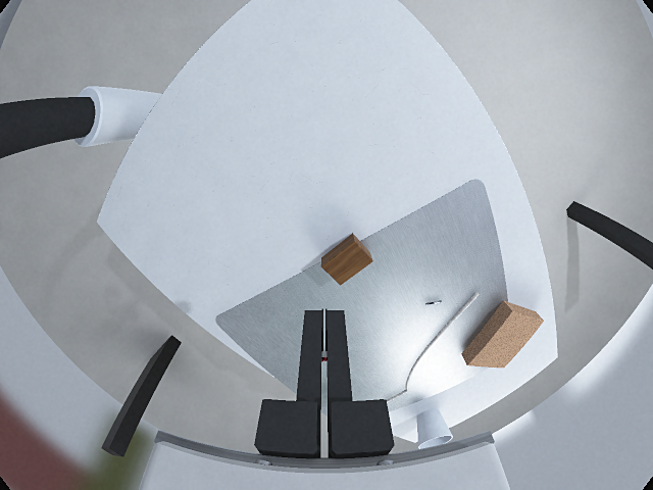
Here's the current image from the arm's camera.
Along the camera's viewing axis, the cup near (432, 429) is 42.4 centimeters out.
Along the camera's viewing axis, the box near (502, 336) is 33.2 centimeters out.
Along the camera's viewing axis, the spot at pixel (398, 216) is 28.2 centimeters out.
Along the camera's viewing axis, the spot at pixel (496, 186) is 26.2 centimeters out.
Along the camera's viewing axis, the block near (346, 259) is 27.7 centimeters out.
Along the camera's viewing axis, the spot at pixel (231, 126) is 23.8 centimeters out.
